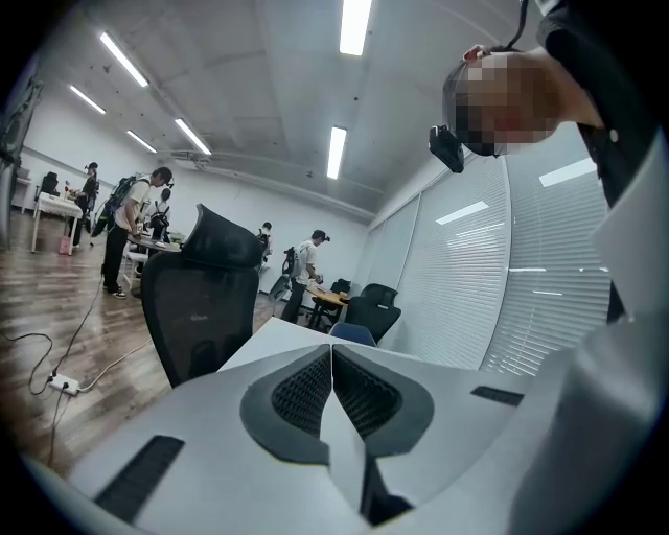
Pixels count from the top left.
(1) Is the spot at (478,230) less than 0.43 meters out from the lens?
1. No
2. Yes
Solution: 1. No
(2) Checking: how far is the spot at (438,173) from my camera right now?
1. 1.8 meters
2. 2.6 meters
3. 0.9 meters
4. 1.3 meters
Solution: 4. 1.3 meters
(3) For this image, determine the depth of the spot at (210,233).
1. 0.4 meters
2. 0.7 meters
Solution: 1. 0.4 meters
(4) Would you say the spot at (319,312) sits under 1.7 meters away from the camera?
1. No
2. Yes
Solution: 1. No
